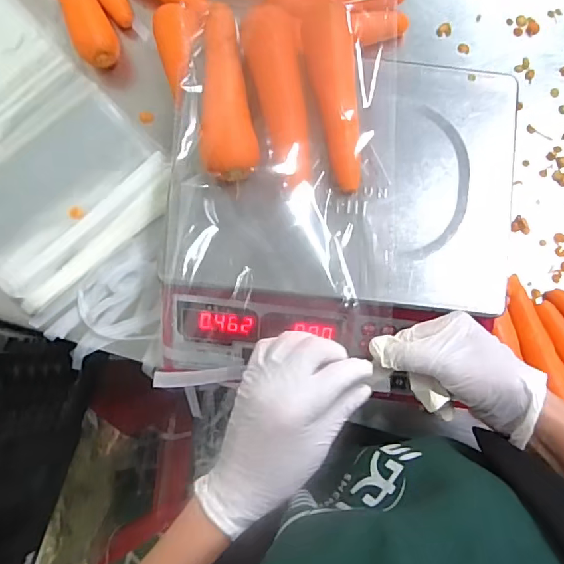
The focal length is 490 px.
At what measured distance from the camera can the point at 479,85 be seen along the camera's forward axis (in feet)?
1.365

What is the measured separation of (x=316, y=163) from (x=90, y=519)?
0.673 m

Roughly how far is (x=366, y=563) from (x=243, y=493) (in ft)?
0.401

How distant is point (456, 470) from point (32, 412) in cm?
49.5

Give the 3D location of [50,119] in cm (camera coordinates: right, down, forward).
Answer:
(-23.8, -17.1, 55.8)

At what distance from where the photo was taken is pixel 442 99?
419mm

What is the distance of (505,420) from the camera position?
328 millimetres

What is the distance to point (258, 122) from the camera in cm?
41.2

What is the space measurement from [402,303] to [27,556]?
1.901ft

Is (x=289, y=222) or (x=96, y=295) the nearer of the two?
(x=289, y=222)

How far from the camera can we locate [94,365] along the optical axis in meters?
0.698

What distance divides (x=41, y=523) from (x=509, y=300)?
2.074 feet

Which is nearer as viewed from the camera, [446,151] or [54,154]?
[446,151]

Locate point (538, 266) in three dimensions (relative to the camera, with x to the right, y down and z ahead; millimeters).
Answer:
(276, -17, 490)

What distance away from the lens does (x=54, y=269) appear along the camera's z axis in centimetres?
53.9

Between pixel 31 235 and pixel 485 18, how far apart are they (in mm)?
554

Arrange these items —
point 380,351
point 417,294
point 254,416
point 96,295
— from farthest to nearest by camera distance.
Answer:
1. point 96,295
2. point 417,294
3. point 380,351
4. point 254,416

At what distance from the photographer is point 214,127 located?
398 millimetres

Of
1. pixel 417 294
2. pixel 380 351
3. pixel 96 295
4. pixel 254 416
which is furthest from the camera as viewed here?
pixel 96 295

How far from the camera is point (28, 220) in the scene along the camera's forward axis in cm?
54.4

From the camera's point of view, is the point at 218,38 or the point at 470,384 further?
the point at 218,38

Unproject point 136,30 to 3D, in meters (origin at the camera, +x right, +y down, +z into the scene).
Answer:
(-0.158, -0.281, 0.579)

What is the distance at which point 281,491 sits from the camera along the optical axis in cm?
32.0
